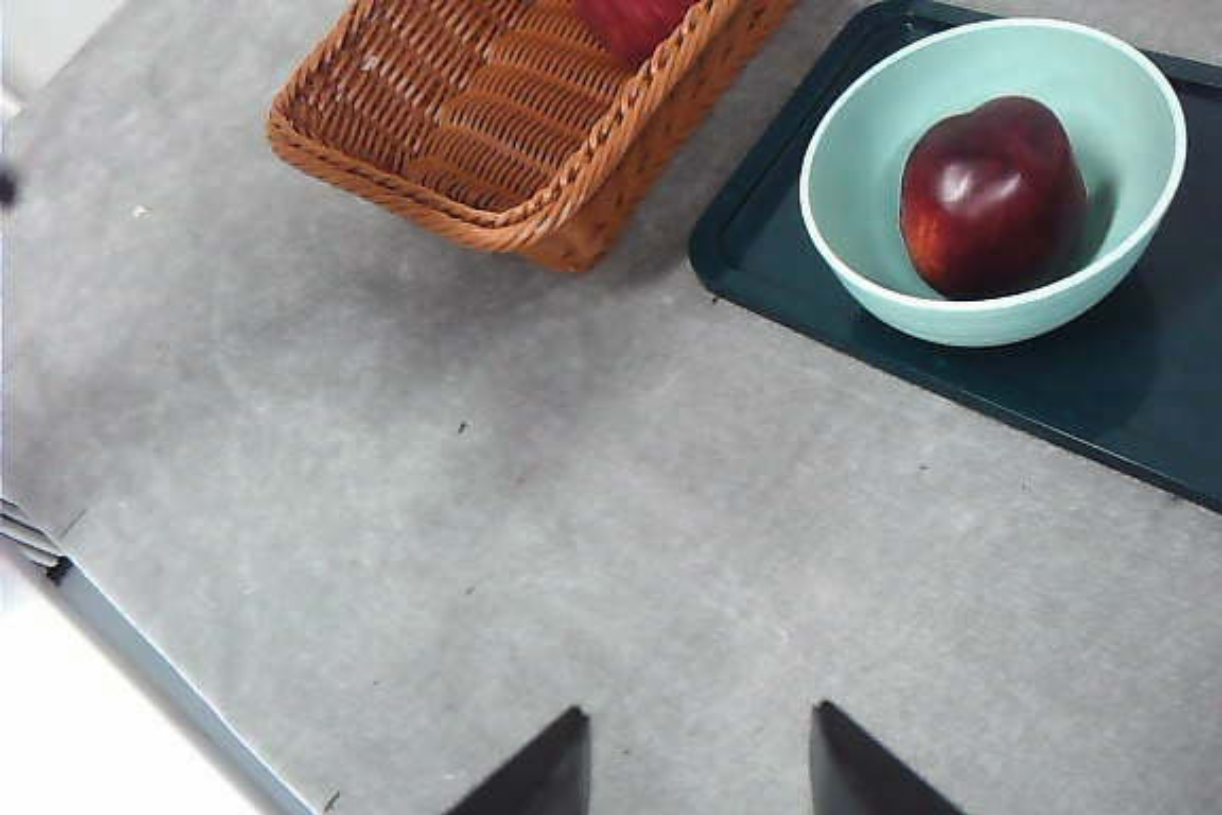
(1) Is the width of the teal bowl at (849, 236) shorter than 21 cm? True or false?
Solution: True.
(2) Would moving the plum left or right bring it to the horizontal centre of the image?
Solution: Left.
